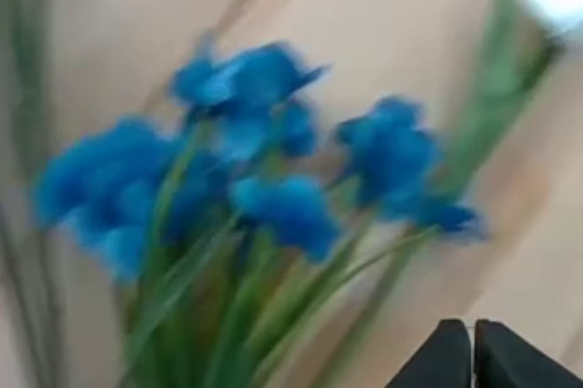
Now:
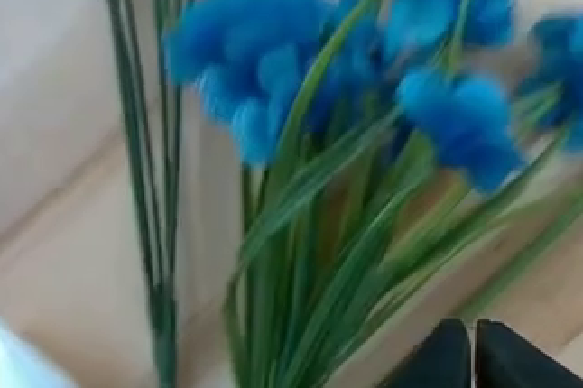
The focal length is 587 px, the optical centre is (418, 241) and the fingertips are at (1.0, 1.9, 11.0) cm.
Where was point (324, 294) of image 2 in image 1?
[208, 374]
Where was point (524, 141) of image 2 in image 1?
[345, 219]
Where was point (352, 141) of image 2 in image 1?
[208, 240]
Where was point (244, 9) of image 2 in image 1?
[100, 154]
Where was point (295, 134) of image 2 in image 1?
[158, 244]
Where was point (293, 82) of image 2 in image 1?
[148, 205]
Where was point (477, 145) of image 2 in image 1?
[304, 222]
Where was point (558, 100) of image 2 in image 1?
[363, 182]
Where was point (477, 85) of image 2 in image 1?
[295, 180]
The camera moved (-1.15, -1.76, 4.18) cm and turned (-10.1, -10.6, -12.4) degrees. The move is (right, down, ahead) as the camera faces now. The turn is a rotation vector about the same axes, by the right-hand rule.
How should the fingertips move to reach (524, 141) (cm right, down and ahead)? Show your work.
Same point in image 1: (345, 219)
Lens distortion: small
With the camera's turn undone = (345, 219) rotated by (10.1, 10.6, 12.4) degrees = (471, 111)
Disparity in x = 471 − 524 = -53 px
Pixels from centre = 471 − 418 = 53 px
Depth = (focal length × move right − pixels from centre × move ahead) / disparity = (587 × (-1.15) − 53 × 4.18) / (-53) = (-675.05 − 221.54) / (-53) = -896.59 / (-53) = 16.9 cm
Right of the camera = (x − centre x) × depth / focal length = (524 − 418) × 16.9 / 587 = 3.1 cm
Down from the camera = (y − centre y) × depth / focal length = (141 − 241) × 16.9 / 587 = -2.9 cm
From the fingertips = (right, down, depth) − fingertips = (3.1, -2.9, 16.9) − (1.0, 1.9, 11.0) = (2.1, -4.8, 5.9) cm
Would the fingertips close on that exact spot? no
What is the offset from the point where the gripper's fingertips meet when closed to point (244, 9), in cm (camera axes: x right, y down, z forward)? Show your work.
Same point in image 1: (100, 154)
Lens distortion: small
With the camera's turn undone = (100, 154) rotated by (10.1, 10.6, 12.4) degrees = (252, 1)
Disparity in x = 252 − 244 = 8 px, too small to triangulate
Depth ≈ 15.2 cm
Right of the camera = (x − centre x) × depth / focal length = (244 − 418) × 15.2 / 587 = -4.5 cm
Down from the camera = (y − centre y) × depth / focal length = (9 − 241) × 15.2 / 587 = -6.0 cm
From the fingertips = (right, down, depth) − fingertips = (-4.5, -6.0, 15.2) − (1.0, 1.9, 11.0) = (-5.5, -7.9, 4.2) cm
Would the fingertips close on that exact spot? no
